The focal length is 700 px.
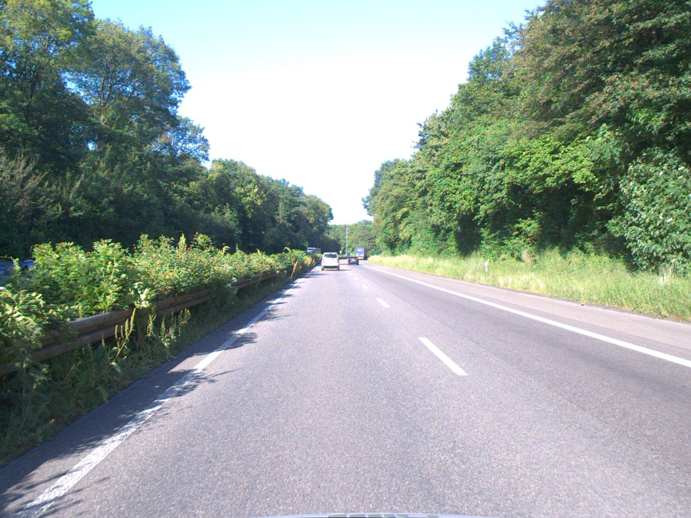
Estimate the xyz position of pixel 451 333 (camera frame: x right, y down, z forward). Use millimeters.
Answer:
(2084, 1396, 13702)

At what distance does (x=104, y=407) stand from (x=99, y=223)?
52157mm

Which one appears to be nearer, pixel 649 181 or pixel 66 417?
pixel 66 417

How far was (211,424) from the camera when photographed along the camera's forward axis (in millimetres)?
6248

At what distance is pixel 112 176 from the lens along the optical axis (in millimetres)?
59195

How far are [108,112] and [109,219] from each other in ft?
71.4

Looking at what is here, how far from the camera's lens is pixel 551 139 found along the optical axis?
98.1ft

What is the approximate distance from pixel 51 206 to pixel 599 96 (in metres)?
37.6

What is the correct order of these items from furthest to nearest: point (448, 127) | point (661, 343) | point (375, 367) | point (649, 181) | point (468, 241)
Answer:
point (448, 127) > point (468, 241) > point (649, 181) > point (661, 343) > point (375, 367)

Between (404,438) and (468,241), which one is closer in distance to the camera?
(404,438)

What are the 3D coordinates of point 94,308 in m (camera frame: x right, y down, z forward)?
(-3.21, 0.61, 8.92)

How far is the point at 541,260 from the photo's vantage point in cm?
3635

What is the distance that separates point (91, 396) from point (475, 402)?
3888 millimetres

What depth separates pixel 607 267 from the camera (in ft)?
93.8

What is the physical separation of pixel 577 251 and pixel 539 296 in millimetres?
10247

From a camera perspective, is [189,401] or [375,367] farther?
[375,367]

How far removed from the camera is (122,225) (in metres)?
58.7

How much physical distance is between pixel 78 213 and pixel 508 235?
30632 millimetres

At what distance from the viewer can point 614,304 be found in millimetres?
20810

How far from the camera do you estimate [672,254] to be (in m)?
23.5

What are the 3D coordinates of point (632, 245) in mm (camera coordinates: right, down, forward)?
(11351, -493, 27566)

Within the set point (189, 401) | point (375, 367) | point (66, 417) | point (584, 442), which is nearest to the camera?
point (584, 442)

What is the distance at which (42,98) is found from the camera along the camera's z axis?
204 ft
